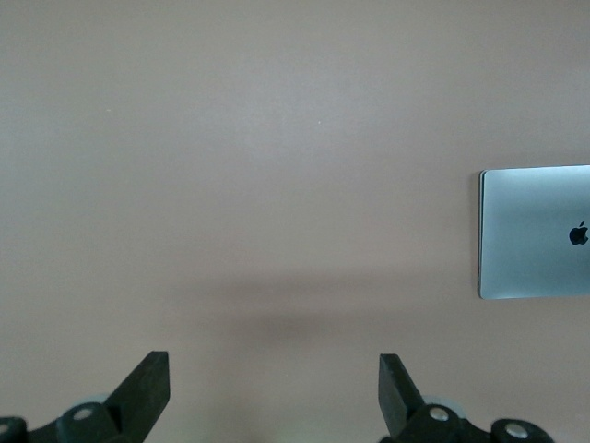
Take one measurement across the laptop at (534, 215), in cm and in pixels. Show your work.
Physical span ≈ 20.8 cm
Edges: (534, 168), (534, 296)
Apparent span = 296 - 168 = 128 px
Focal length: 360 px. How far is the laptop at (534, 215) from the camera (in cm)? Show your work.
Depth = focal length * physical span / apparent span = 360 * 20.8 / 128 = 58.5 cm
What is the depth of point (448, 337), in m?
0.593
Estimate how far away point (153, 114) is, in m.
0.550
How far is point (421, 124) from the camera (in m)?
0.552
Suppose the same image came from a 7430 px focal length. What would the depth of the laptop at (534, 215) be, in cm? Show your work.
Depth = focal length * physical span / apparent span = 7430 * 20.8 / 128 = 1207.4 cm
